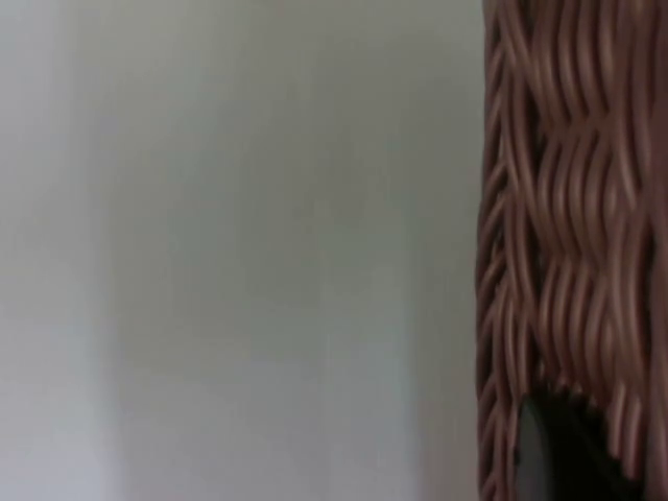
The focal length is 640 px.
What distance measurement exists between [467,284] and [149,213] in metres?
0.115

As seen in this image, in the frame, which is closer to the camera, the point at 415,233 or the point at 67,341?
the point at 67,341

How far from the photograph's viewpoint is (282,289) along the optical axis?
18.7cm

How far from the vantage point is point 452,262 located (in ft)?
0.731

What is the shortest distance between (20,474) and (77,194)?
68 mm

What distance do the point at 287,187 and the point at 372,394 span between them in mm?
73

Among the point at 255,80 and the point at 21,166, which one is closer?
the point at 21,166

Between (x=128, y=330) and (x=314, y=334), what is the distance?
5.5cm

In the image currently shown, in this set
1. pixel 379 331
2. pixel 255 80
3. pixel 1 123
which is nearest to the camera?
pixel 1 123

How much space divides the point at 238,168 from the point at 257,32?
38 millimetres

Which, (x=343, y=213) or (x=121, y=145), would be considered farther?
(x=343, y=213)

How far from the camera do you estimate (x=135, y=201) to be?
0.163 metres

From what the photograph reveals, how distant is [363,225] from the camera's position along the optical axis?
20.2cm

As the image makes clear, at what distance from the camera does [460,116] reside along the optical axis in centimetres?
22.0

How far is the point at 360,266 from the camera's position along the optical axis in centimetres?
20.2

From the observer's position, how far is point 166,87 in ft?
0.542

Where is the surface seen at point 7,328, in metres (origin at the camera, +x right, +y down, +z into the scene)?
(-0.076, 0.015, 0.149)

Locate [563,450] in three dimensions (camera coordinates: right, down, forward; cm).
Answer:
(4.1, 3.4, 11.8)

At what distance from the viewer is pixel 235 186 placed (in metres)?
0.177

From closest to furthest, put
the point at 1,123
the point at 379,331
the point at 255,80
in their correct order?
the point at 1,123
the point at 255,80
the point at 379,331

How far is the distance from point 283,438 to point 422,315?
6.2 centimetres

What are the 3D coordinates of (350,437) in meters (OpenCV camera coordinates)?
(0.004, 0.056, 0.204)

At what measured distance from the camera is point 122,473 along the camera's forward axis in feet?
0.543
